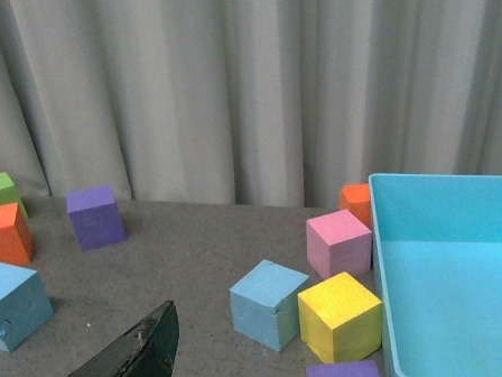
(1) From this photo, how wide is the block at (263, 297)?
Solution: 7.3 centimetres wide.
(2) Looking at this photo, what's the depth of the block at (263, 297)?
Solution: 43.6 centimetres from the camera.
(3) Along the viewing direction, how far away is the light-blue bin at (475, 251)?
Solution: I'd say 60.2 centimetres.
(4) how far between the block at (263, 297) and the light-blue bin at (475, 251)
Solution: roughly 31.5 centimetres
